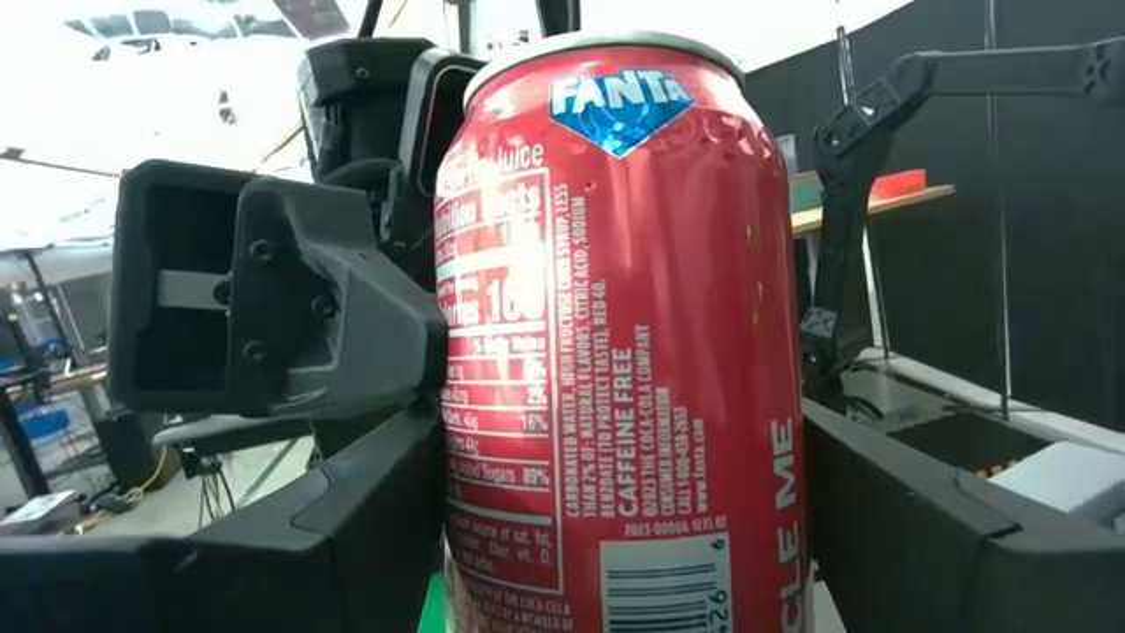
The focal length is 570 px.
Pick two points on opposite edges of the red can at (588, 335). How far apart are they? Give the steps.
Actual size ≈ 5.3 cm
Endpoints: (451, 340), (795, 328)
Size in pixels = √((795 - 451)² + (340 - 328)²) = 344 px
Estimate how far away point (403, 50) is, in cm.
23.0
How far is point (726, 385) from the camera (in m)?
0.078
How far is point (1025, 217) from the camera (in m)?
1.522
